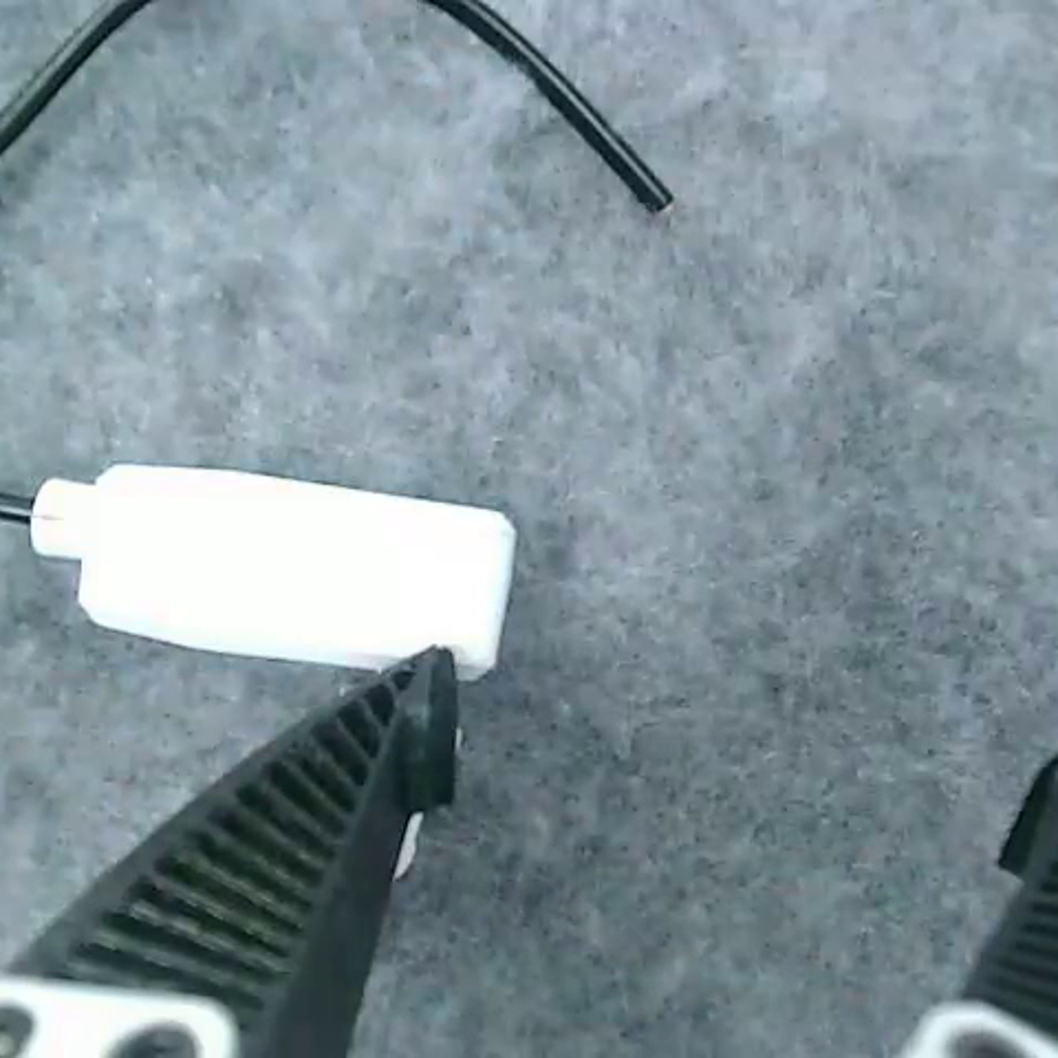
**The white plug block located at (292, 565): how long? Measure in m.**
0.063m

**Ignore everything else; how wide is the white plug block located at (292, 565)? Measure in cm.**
2.3cm

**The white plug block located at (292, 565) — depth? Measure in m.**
0.131m

